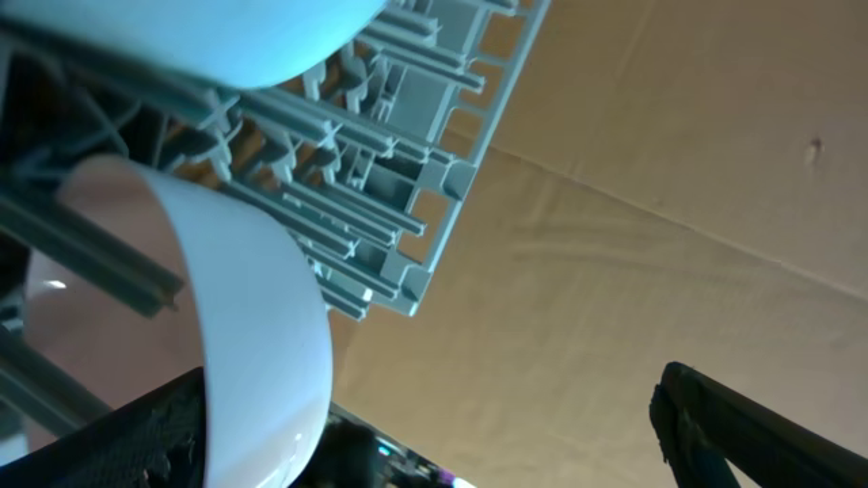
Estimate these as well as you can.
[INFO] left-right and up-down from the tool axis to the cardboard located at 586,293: 6.8 in to the right, then 7.3 in down
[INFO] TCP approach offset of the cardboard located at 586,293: 14.0 in
